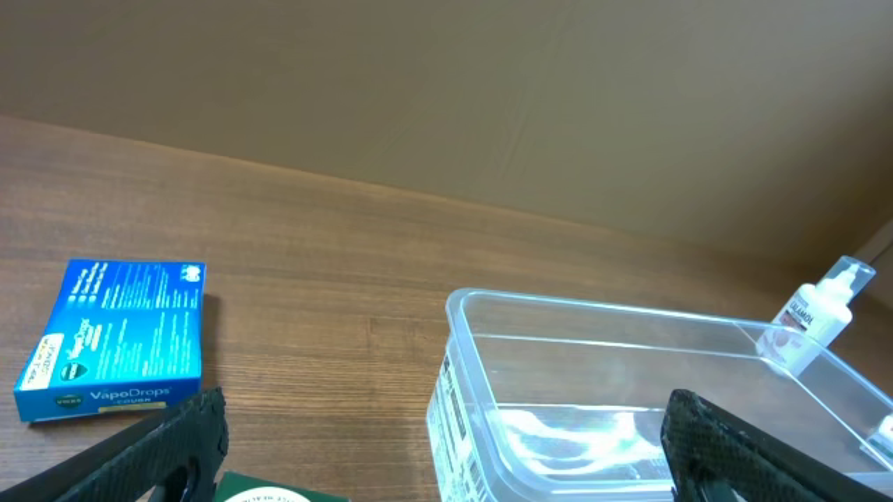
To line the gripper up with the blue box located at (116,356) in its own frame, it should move 18.2 cm left and 8.9 cm down.
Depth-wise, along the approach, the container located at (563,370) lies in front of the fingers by 19.5 cm.
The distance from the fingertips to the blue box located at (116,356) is 23.9 cm.
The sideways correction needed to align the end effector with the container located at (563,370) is 8.7 cm right.
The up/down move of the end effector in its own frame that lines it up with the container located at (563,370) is 15.6 cm down.
